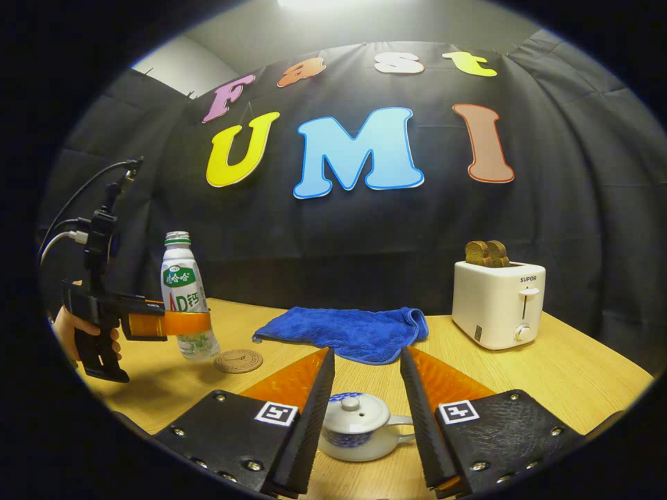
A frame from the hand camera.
**Estimate, in the real 3D scene, the distance from the spot at pixel x=313, y=273 to the spot at pixel x=516, y=289.
A: 0.121 metres B: 0.234 metres C: 0.452 metres**
C: 0.452 metres

**Please report the distance between the lens and the spot at pixel x=470, y=275.
A: 1.539 metres B: 0.348 metres C: 0.732 metres D: 0.166 metres**
B: 0.348 metres

**How far from the camera would you say the spot at pixel x=379, y=279 is?
A: 1.034 metres B: 0.521 metres**
B: 0.521 metres

**Can you tell if the spot at pixel x=228, y=240 is closer to the camera than the spot at pixel x=516, y=289?
A: No B: Yes**
A: No

**camera distance: the spot at pixel x=183, y=268 less than the spot at pixel x=313, y=273?
A: Yes B: No**
A: Yes

**Where along the depth axis is the spot at pixel x=497, y=233, counting from the camera?
A: 0.447 metres B: 0.699 metres**
A: 0.447 metres

**Determine the distance from the spot at pixel x=228, y=240 to the spot at pixel x=470, y=275.
A: 0.302 metres B: 0.643 metres**
B: 0.643 metres

